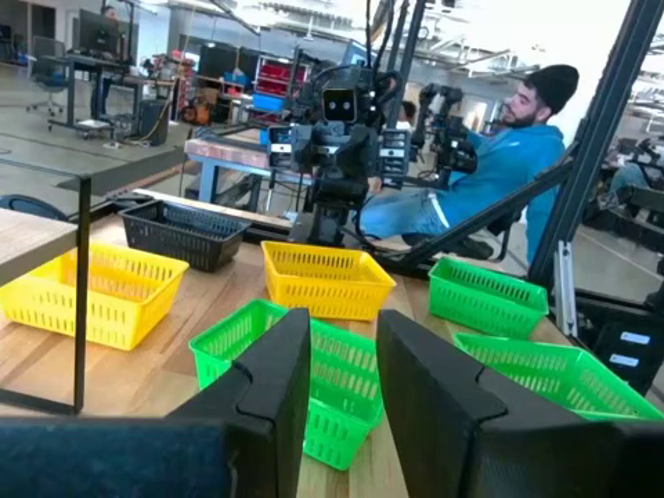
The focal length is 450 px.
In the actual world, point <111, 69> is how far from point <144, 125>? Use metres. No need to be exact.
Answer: around 0.51 m
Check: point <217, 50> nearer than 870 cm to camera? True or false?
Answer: true
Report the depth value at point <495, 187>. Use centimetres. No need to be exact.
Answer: around 145 cm
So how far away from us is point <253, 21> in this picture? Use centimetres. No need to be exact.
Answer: around 353 cm
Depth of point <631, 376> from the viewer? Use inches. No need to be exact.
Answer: around 32 in
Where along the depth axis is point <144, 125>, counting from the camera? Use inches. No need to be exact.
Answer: around 147 in
